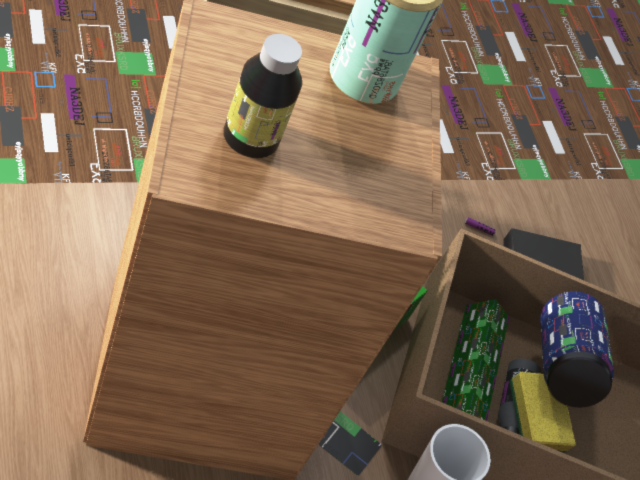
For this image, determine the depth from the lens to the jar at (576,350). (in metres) The depth is 1.29m.
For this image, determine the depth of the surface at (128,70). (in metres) The depth is 2.59m.
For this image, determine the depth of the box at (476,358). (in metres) The depth is 1.37m.
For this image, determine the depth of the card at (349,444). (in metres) The depth is 1.31m.
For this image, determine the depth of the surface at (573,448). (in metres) The depth is 1.39m.
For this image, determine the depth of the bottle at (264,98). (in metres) The depth is 0.85m.
